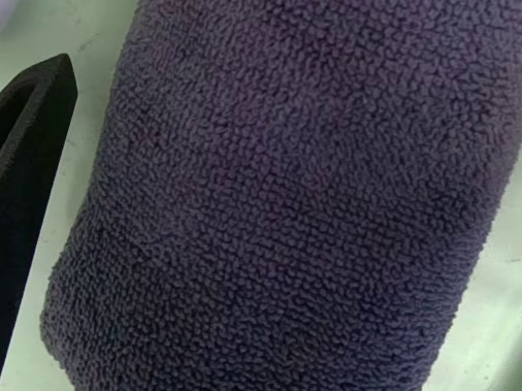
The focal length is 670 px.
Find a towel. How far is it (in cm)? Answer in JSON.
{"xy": [326, 75], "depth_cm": 8.8}
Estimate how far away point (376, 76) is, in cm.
8.7
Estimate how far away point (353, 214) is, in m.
0.093
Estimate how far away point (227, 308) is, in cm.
9.7
